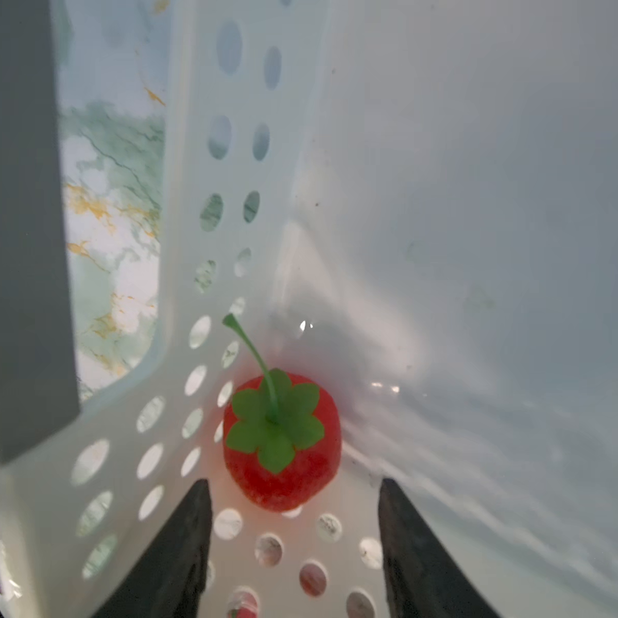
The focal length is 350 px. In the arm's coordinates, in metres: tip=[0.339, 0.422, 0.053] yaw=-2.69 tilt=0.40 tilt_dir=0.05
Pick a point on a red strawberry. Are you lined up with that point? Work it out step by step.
Red strawberry: pixel (288, 449)
Spot straight below the gripper: (299, 460)
Offset right in the picture ≈ -0.003 m
Offset up in the picture ≈ 0.003 m
Picture right, in the arm's axes = (cos(yaw), sin(yaw)) = (cos(-2.69), sin(-2.69)) = (-0.900, -0.436)
Picture up, in the arm's axes = (-sin(yaw), cos(yaw)) = (0.436, -0.900)
Move = offset right × picture right + offset up × picture up = -0.003 × (-0.900, -0.436) + 0.003 × (0.436, -0.900) = (0.004, -0.001) m
New position = tip + move = (0.339, 0.422) + (0.004, -0.001) = (0.343, 0.421) m
Length of the move = √(0.004² + (-0.001)²) = 0.004 m
Lined up (within 0.02 m)? 0.004 < 0.02, so yes
